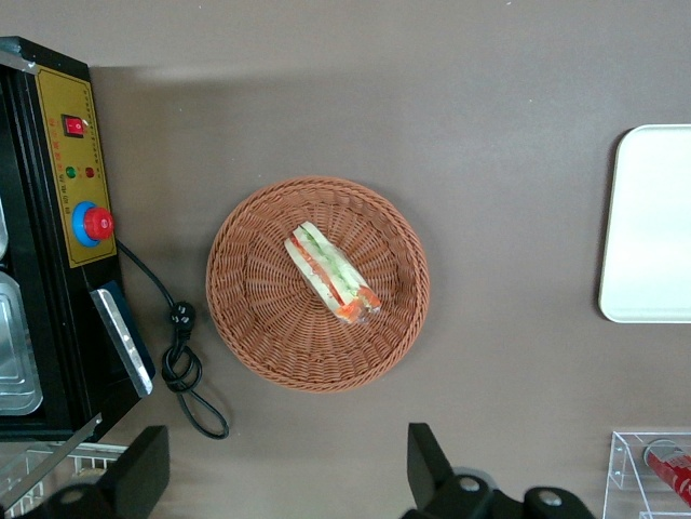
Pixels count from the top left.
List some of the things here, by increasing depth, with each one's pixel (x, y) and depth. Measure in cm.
wrapped sandwich: [341, 288], 48.0 cm
black electric machine: [71, 353], 50.2 cm
clear plastic container: [21, 394], 53.0 cm
white rectangular tray: [647, 267], 57.0 cm
black power cord: [183, 314], 59.6 cm
round wicker basket: [260, 304], 60.0 cm
clear acrylic box: [633, 490], 64.0 cm

